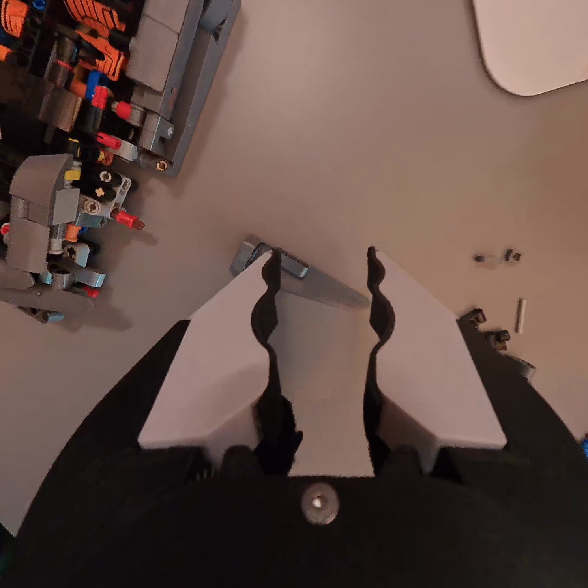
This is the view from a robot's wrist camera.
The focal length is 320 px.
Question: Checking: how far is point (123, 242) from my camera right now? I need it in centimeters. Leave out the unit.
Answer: 19.4

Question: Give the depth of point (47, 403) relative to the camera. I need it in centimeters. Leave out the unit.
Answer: 21.2

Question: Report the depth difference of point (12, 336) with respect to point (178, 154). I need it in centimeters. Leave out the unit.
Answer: 2.8

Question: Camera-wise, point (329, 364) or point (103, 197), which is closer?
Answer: point (103, 197)

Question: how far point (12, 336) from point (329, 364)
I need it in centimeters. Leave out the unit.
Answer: 18.9

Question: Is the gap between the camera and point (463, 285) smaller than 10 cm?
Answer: no

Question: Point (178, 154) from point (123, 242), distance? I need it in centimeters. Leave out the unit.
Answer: 6.1

